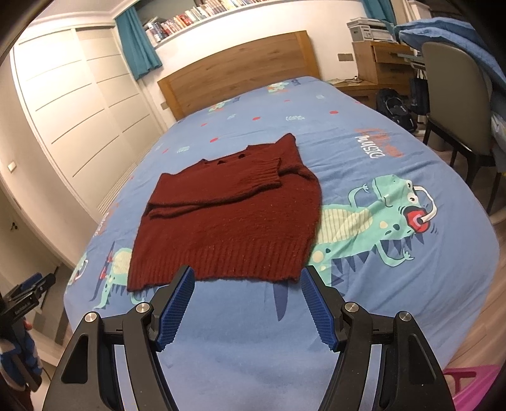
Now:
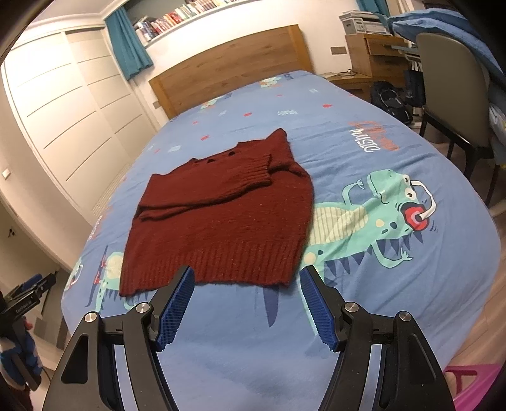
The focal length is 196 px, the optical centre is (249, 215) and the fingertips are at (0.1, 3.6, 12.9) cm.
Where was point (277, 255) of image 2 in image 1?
[287, 253]
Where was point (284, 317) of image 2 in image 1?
[292, 311]
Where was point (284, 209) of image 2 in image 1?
[294, 210]
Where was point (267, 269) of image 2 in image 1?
[277, 265]
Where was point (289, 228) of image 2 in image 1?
[298, 227]
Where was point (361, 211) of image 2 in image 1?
[367, 214]
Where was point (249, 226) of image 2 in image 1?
[260, 225]
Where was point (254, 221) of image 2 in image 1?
[265, 220]
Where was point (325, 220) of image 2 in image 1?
[333, 221]
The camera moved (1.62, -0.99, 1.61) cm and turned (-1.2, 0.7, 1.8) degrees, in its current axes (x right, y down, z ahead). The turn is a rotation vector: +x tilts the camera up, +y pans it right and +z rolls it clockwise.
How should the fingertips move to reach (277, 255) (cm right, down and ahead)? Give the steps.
Match in image 1: (287, 253)
Lens distortion: small
Corrected for the turn = (287, 253) rotated by (1.2, -0.7, -1.8) degrees = (285, 248)
Disparity in x = 285 − 277 = 8 px, too small to triangulate
Estimated depth ≈ 30.7 cm
Right of the camera ≈ 4.5 cm
Down from the camera ≈ 6.4 cm
From the fingertips = (right, down, depth) − fingertips = (4.5, 6.4, 30.7) − (0.1, 3.6, 12.9) = (4.4, 2.8, 17.8) cm
If I closed now, would that point be between the fingertips? no
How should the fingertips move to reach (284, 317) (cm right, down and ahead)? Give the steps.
Match in image 1: (292, 311)
Lens distortion: too large to triangulate
Estimated depth ≈ 25.4 cm
Right of the camera ≈ 5.0 cm
Down from the camera ≈ 14.9 cm
From the fingertips = (right, down, depth) − fingertips = (5.0, 14.9, 25.4) − (0.1, 3.6, 12.9) = (4.9, 11.3, 12.5) cm
If I closed now, would that point be between the fingertips? no
